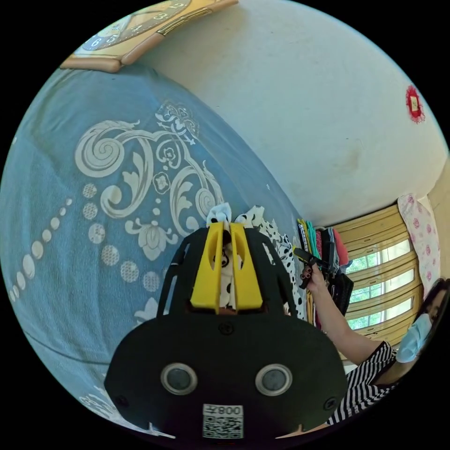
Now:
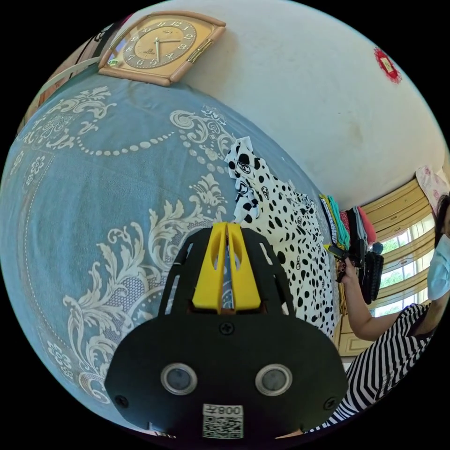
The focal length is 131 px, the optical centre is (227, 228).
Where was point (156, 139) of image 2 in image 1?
[43, 242]
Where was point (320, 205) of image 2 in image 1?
[296, 229]
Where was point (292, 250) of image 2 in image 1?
hidden
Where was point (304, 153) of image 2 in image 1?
[291, 175]
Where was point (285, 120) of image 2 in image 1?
[279, 136]
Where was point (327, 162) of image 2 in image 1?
[313, 186]
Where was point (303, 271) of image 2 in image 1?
hidden
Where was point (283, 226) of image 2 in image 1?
hidden
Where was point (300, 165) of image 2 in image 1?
[283, 186]
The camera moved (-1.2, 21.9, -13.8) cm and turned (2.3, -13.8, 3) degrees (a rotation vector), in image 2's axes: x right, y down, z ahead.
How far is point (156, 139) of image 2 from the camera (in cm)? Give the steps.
Match in image 1: (43, 242)
Lens distortion: too large to triangulate
Estimated depth ≈ 22.1 cm
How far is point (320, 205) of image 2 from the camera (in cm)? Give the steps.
Match in image 1: (296, 229)
Lens distortion: too large to triangulate
Estimated depth ≈ 91.9 cm
